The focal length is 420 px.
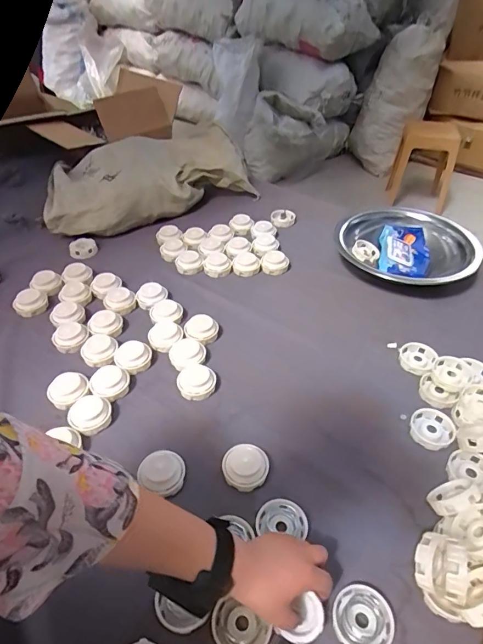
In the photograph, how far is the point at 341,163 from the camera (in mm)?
2603

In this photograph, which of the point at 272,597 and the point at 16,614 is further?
the point at 272,597

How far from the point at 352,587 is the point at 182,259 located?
648 millimetres

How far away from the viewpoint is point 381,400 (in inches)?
25.96

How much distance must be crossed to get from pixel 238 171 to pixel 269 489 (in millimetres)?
813

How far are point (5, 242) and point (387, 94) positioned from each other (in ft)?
6.35

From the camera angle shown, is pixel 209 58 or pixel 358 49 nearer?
pixel 358 49

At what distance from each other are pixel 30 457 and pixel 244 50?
2346 millimetres

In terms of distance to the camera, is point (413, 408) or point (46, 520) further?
point (413, 408)

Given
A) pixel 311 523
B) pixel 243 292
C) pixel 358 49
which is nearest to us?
pixel 311 523

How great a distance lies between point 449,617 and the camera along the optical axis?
443 millimetres

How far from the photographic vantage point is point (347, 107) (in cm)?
230.4

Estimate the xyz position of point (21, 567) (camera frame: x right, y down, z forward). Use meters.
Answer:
(-0.155, 0.173, 0.297)

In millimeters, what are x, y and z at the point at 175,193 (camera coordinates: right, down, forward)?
(-157, -306, 1008)

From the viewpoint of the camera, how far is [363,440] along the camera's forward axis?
610mm

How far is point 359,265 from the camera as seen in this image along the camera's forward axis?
814 millimetres

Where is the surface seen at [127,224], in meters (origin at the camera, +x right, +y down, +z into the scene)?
(-0.267, -0.228, 0.985)

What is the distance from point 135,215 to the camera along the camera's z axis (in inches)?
38.48

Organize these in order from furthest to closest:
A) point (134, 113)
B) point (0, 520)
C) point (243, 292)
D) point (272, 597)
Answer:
point (134, 113)
point (243, 292)
point (272, 597)
point (0, 520)

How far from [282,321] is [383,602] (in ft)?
1.53

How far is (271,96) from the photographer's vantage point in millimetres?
2043

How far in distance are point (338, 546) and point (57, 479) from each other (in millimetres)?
356

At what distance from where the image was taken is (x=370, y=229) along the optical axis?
0.95 metres
